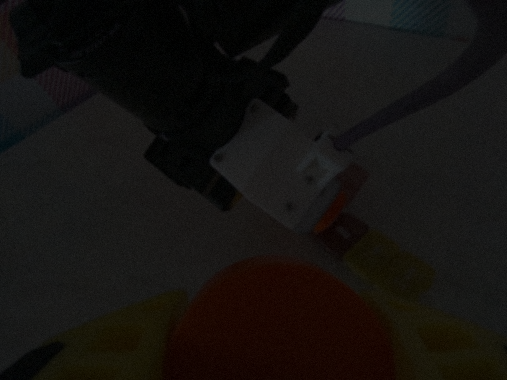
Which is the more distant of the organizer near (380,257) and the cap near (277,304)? the organizer
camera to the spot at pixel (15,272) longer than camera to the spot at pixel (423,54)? no
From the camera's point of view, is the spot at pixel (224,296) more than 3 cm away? yes
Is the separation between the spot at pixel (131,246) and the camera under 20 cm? no
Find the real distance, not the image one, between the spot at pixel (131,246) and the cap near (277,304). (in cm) about 31.3 cm
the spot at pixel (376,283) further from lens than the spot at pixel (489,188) no
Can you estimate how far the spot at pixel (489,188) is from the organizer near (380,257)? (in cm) about 13.9 cm
